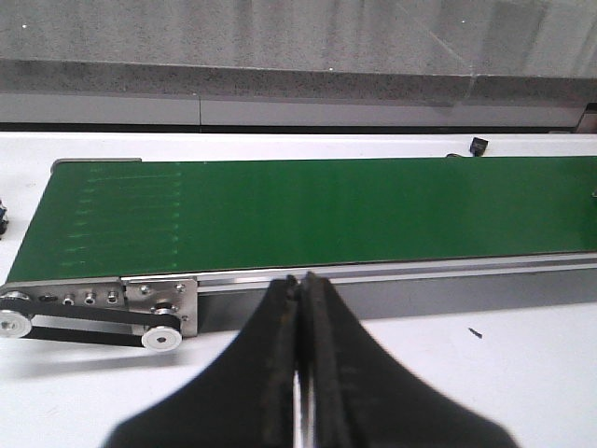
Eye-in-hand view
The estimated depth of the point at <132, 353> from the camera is 36 centimetres.
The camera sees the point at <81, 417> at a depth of 32 centimetres.
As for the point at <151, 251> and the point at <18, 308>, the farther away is the point at <151, 251>.
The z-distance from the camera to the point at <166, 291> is 34 centimetres.
